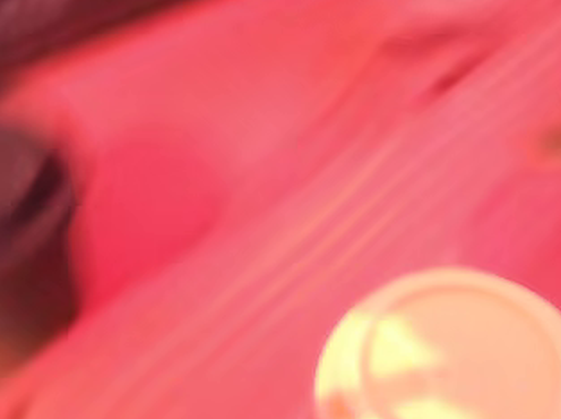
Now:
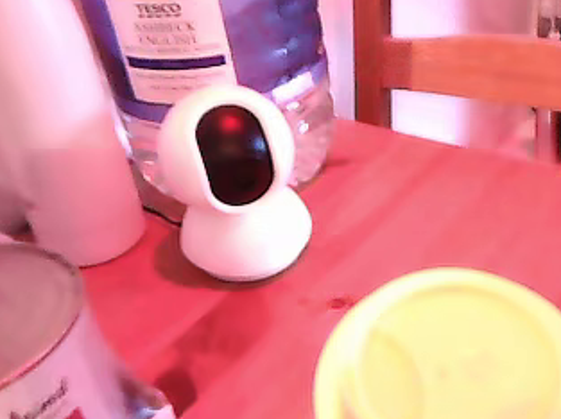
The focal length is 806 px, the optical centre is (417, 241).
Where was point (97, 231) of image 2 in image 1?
out of view
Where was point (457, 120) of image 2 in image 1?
out of view
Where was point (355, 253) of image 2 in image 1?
out of view
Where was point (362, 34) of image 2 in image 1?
out of view
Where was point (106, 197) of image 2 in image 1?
out of view
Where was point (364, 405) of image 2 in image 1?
moved
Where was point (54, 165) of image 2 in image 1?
out of view
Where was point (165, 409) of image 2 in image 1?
out of view
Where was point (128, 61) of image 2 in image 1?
out of view
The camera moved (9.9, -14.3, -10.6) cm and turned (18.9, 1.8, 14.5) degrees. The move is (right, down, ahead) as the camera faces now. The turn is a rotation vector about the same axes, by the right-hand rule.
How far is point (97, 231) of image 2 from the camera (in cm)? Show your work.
In image 1: out of view, so can't triangulate
Estimated depth ≈ 52.6 cm
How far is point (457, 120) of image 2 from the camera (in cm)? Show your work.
In image 1: out of view, so can't triangulate
Estimated depth ≈ 108.8 cm
